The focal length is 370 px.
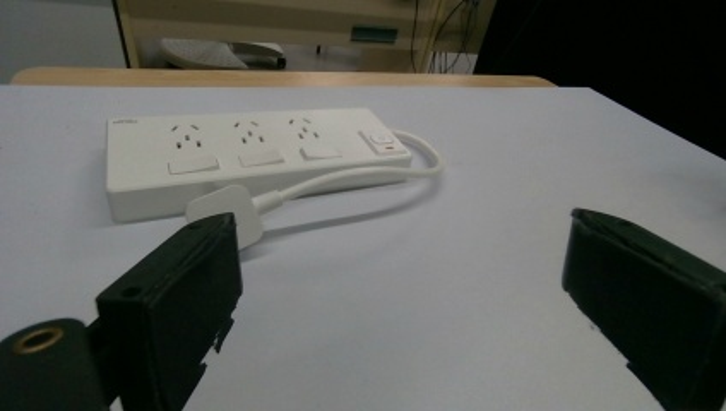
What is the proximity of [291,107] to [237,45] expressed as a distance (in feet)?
6.33

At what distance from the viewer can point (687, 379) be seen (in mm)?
63

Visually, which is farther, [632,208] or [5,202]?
[632,208]

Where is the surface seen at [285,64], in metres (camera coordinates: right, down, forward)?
(-0.452, -0.816, 2.136)

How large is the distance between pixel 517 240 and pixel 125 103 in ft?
1.17

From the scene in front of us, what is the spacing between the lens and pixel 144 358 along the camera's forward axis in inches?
2.34

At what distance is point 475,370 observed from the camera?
195 mm

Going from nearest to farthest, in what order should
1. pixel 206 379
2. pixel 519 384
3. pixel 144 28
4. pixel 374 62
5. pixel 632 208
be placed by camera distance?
pixel 206 379, pixel 519 384, pixel 632 208, pixel 144 28, pixel 374 62

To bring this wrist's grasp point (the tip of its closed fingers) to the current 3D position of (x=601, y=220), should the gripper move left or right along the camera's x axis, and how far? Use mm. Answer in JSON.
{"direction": "right", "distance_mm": 45}

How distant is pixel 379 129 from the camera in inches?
12.92

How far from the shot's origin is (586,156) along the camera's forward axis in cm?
42.8

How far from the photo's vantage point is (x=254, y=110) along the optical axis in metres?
0.36

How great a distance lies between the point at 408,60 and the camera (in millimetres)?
1806

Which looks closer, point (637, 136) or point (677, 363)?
point (677, 363)

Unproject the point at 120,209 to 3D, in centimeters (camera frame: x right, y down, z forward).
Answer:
(-14.5, 0.2, 22.1)

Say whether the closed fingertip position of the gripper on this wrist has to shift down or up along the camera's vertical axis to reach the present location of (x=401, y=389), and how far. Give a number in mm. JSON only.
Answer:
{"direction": "down", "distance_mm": 82}

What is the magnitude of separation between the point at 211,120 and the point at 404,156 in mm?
155

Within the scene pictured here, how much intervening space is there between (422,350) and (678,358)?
14.5 cm

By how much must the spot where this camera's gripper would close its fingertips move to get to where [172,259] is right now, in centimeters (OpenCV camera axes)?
(-4.6, 0.3, -4.3)

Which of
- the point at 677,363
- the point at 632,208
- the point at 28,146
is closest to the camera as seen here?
the point at 677,363

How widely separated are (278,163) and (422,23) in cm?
161.4

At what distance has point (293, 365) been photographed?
0.18 meters

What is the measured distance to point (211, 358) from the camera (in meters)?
0.17

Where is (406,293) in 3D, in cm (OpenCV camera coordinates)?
(2.6, 5.3, 22.6)

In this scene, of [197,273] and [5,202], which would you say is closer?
[197,273]

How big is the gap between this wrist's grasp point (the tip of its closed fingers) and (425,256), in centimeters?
14.7

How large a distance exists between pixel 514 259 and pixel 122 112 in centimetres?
34.3
